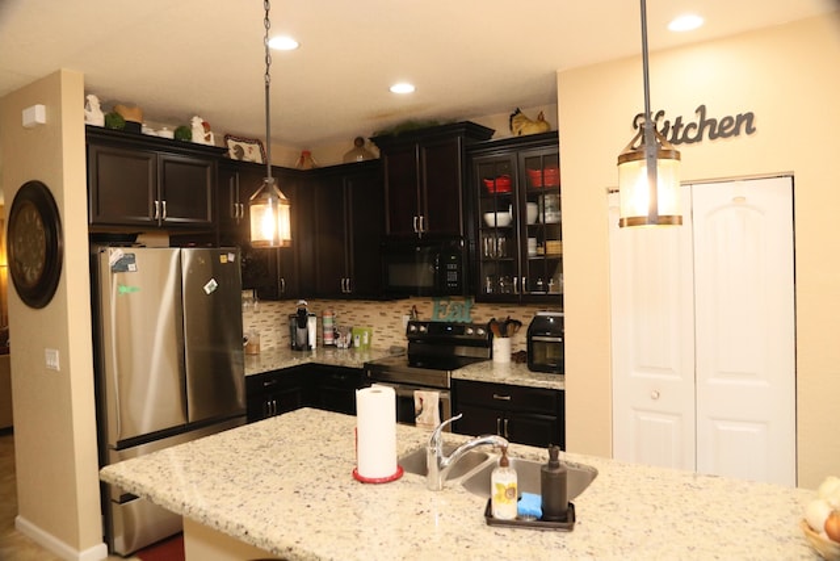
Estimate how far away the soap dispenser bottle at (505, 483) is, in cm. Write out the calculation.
Edges: (504, 446), (504, 521)
True size ≈ 19.8 cm
Size in the image = 521 - 446 = 75 px
Focal length ≈ 600 px
Distance from the camera = focal length × true size / size in the image = 600 × 19.8 / 75 = 158.4 cm
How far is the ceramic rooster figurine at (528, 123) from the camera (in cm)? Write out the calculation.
Edges: (508, 125), (550, 125)
True size ≈ 26.6 cm
Size in the image = 550 - 508 = 42 px
Distance from the camera = focal length × true size / size in the image = 600 × 26.6 / 42 = 380.0 cm
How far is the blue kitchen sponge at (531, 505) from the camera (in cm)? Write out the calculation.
Edges: (529, 492), (529, 518)
True size ≈ 7.2 cm
Size in the image = 518 - 492 = 26 px
Distance from the camera = focal length × true size / size in the image = 600 × 7.2 / 26 = 166.2 cm
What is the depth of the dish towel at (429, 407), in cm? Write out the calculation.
Edges: (426, 390), (428, 430)
True size ≈ 25.5 cm
Size in the image = √((428 - 426)² + (430 - 390)²) = 40 px
Distance from the camera = focal length × true size / size in the image = 600 × 25.5 / 40 = 382.5 cm
